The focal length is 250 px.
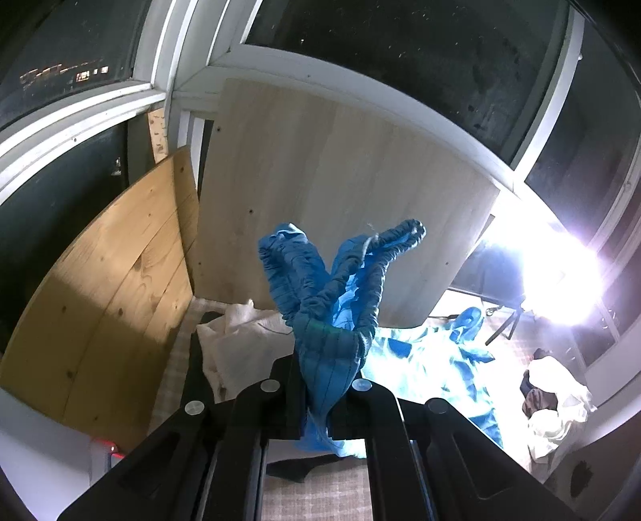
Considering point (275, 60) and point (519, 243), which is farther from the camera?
point (519, 243)

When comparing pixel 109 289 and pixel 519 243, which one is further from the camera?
pixel 519 243

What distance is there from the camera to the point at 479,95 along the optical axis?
28.5cm

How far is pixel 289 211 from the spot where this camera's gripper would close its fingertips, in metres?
0.261

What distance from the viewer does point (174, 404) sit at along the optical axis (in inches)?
11.39

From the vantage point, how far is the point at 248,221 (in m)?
0.361

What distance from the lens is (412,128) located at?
30.0 centimetres

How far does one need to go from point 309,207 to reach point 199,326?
0.826 feet

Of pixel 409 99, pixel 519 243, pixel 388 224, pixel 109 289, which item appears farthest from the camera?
pixel 519 243

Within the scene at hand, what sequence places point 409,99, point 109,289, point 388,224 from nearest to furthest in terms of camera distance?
point 109,289, point 409,99, point 388,224

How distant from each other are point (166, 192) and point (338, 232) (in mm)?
270

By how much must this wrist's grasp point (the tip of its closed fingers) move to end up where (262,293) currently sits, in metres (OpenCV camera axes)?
(-0.097, 0.007, 0.310)

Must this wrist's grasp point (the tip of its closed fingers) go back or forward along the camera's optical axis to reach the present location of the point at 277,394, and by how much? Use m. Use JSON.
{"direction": "back", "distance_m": 0.059}

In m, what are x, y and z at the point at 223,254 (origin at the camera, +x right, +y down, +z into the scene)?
(-0.153, -0.026, 0.389)

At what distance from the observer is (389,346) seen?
0.439m

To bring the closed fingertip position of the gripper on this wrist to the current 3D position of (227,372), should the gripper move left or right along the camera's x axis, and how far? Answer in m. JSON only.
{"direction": "left", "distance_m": 0.117}

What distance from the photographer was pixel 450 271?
0.461 m

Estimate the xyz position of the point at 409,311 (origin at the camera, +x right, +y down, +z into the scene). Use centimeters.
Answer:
(20.7, 9.3, 51.4)

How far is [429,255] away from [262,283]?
31.2cm

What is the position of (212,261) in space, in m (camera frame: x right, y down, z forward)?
(-0.175, -0.015, 0.393)

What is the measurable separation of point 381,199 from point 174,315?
0.385 metres

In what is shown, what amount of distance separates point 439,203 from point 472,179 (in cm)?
8.2

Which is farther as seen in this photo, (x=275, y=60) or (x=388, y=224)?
(x=388, y=224)

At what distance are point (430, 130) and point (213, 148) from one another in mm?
320

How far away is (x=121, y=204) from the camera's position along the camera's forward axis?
0.205 m

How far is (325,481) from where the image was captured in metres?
0.275

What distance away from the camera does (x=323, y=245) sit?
0.398m
